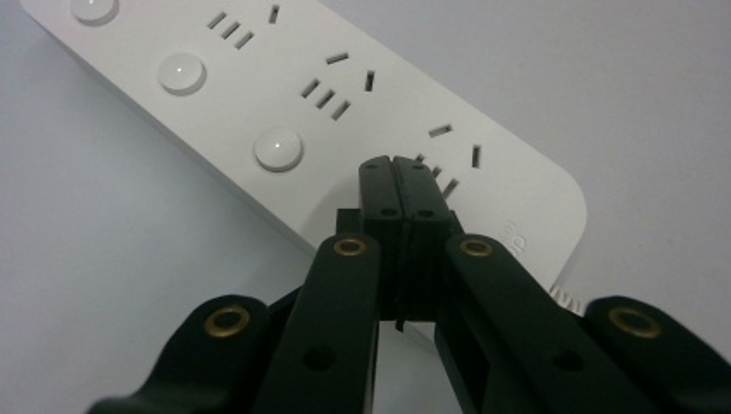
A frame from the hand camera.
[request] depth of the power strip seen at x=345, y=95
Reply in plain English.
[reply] Roughly 122 millimetres from the viewpoint.
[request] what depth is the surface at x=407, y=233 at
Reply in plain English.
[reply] Close to 81 millimetres.
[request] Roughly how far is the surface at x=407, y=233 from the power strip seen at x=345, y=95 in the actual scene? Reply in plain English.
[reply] That's roughly 60 millimetres.
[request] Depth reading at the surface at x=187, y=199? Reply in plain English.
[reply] It's 144 millimetres away.
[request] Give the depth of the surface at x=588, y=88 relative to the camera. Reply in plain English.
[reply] I'd estimate 160 millimetres.
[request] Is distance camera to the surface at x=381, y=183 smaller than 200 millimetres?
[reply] Yes
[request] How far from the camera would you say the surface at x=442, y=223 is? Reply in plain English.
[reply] The depth is 80 millimetres.
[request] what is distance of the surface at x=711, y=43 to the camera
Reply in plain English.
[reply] It's roughly 167 millimetres from the lens.
